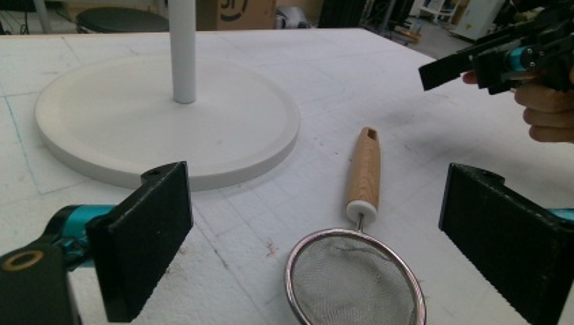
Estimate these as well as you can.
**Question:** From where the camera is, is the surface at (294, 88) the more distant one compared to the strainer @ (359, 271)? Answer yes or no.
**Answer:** Yes

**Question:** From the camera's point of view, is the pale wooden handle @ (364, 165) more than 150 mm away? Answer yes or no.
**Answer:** Yes

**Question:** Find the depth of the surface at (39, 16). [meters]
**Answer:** Roughly 1.53 m

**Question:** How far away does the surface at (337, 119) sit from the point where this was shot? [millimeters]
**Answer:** Roughly 311 mm

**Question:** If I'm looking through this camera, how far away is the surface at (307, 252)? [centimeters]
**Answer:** Roughly 17 cm

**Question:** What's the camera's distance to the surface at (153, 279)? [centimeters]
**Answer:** Roughly 7 cm

